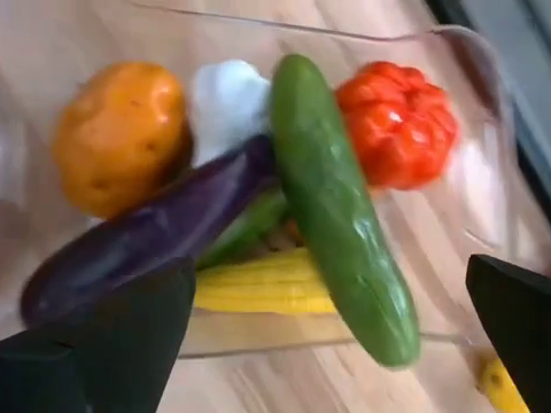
Prompt: Distance of the spot at pixel (83, 262) from the lens? Use inches. Tell me briefly.
Response: 6.7 inches from the camera.

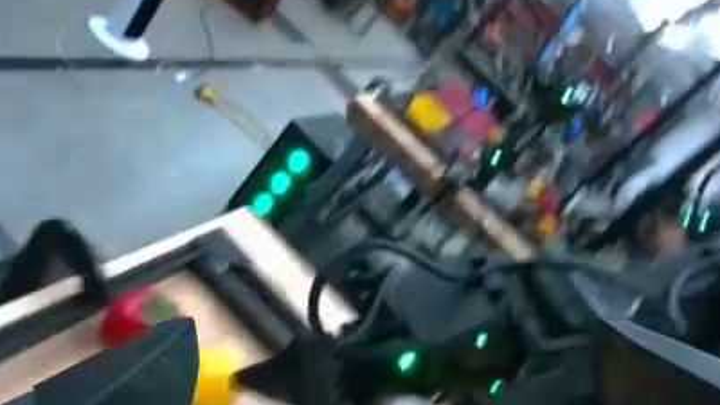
Prompt: Distance of the spot at pixel (710, 402) from the lens? Use inches. Tell me briefly.
Response: 3.0 inches from the camera.

